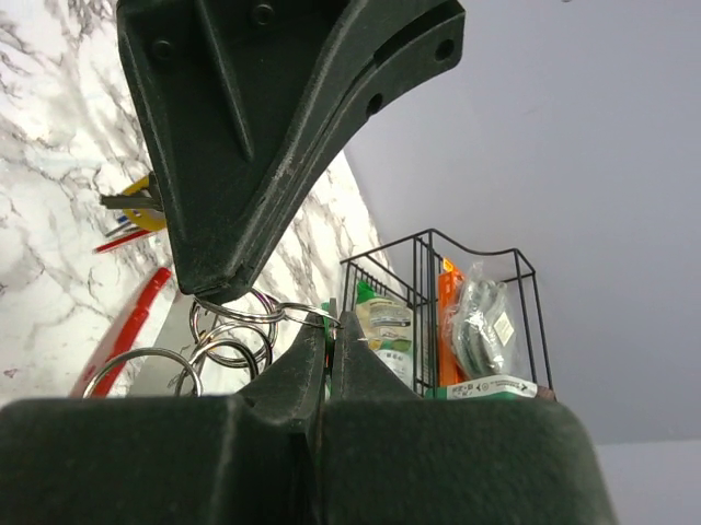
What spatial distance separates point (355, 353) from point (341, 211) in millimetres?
656

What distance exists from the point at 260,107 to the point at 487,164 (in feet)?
2.082

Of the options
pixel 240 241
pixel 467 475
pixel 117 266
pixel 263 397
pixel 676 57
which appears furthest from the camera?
pixel 676 57

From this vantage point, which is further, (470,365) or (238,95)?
(470,365)

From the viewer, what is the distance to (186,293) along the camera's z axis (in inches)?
3.99

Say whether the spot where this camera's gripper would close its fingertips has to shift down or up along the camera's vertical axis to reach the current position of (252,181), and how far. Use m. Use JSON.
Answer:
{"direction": "up", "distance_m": 0.041}

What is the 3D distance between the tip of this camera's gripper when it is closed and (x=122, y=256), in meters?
0.369

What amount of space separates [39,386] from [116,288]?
108 mm

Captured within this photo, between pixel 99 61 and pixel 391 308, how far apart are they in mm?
480

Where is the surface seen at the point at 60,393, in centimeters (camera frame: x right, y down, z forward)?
(-24.9, 10.9, 36.2)

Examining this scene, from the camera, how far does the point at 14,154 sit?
0.390 metres

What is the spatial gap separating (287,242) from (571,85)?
0.460 m

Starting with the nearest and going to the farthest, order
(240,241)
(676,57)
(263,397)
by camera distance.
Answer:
(263,397) → (240,241) → (676,57)

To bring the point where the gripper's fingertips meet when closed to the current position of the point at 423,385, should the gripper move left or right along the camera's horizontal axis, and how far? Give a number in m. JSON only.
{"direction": "right", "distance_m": 0.092}

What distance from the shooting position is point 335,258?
0.699 metres

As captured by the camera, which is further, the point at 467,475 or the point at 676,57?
the point at 676,57

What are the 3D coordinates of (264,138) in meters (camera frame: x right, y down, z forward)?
(-0.023, -0.033, 0.111)

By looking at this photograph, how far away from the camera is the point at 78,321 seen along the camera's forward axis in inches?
15.28

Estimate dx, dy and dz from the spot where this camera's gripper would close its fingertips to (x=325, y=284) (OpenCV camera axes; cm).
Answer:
(-3.6, 1.1, 51.2)

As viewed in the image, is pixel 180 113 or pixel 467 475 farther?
pixel 180 113

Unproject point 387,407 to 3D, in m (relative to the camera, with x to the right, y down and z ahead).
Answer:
(0.003, 0.011, 0.034)

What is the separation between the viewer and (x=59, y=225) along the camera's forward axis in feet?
1.314

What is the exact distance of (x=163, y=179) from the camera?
10.8cm

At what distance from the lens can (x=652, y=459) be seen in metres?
0.625

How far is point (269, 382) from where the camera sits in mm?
86

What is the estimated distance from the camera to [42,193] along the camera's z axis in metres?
0.398

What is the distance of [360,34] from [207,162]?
5.3 cm
